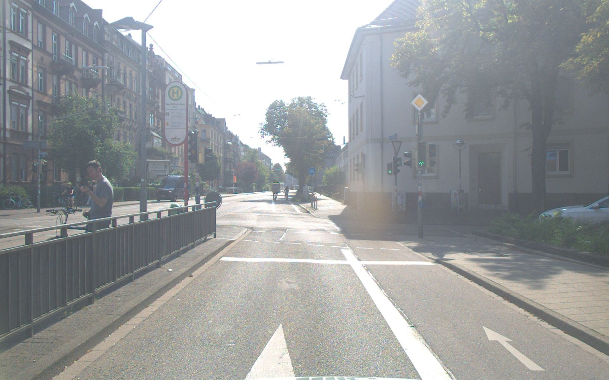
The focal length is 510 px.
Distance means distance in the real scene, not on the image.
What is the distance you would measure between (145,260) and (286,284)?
2.26m

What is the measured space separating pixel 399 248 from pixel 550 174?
1593 centimetres

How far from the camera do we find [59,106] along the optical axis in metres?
43.1

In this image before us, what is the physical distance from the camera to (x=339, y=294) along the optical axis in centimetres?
775

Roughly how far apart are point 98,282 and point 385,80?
84.7 feet

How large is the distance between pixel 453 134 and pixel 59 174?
35.9m

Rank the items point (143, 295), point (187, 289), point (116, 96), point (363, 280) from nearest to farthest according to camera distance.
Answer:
point (143, 295) → point (187, 289) → point (363, 280) → point (116, 96)

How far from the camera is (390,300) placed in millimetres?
7294

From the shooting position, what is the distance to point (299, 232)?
17.9 m

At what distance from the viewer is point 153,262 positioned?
858 centimetres

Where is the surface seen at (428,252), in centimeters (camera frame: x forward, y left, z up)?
(1294, -300, -159)

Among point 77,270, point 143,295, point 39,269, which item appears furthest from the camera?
point 143,295

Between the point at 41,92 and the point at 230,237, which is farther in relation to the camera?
the point at 41,92

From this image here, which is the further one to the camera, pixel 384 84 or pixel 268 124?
pixel 268 124

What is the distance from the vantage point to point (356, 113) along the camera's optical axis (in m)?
36.1

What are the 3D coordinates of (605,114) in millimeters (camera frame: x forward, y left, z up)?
(24933, -14381, 3373)

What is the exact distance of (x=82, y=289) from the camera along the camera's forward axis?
5.86m

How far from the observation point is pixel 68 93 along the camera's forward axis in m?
49.2

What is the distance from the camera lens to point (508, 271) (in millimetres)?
9345

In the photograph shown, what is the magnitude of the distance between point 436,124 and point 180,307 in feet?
80.2

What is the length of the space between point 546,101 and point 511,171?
5.14 metres

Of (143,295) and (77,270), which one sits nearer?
(77,270)

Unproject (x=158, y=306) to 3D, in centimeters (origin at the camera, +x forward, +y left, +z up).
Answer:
(655, 193, -146)
